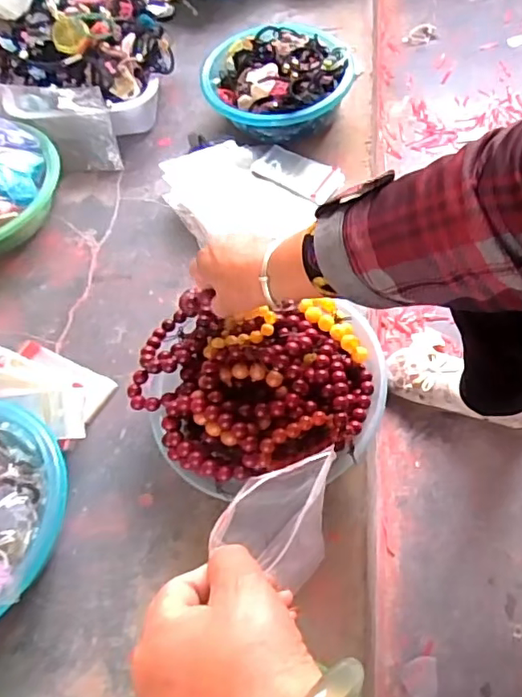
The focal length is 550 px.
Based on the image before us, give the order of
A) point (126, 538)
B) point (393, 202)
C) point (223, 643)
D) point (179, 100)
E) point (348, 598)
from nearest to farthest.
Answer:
point (223, 643) → point (393, 202) → point (348, 598) → point (126, 538) → point (179, 100)

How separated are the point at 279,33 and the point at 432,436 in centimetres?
66.2

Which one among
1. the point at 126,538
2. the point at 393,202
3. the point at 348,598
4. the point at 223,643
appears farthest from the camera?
the point at 126,538

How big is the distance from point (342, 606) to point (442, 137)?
910 millimetres

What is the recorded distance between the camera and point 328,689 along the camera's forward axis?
0.820 feet

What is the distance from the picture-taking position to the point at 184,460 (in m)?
0.55

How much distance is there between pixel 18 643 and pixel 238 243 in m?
0.42

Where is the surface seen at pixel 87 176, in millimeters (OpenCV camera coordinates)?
(-231, -259, 890)

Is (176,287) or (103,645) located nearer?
(103,645)

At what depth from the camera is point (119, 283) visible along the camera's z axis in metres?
0.79

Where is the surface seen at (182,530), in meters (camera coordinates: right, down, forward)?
(-0.063, 0.181, 0.608)

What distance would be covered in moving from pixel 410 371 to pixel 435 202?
18.56 inches

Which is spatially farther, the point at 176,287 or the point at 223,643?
the point at 176,287

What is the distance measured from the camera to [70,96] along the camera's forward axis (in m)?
0.84

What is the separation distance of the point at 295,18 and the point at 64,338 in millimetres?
750

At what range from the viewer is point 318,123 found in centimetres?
82.8

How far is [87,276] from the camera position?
0.80 metres

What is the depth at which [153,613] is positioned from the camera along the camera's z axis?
29.7 centimetres

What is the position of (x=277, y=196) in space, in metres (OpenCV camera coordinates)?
(0.039, -0.223, 0.802)

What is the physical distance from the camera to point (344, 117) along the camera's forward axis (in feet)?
2.80

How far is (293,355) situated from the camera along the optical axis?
1.826 ft

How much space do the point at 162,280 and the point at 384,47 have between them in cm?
88.6

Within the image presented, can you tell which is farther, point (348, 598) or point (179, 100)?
point (179, 100)
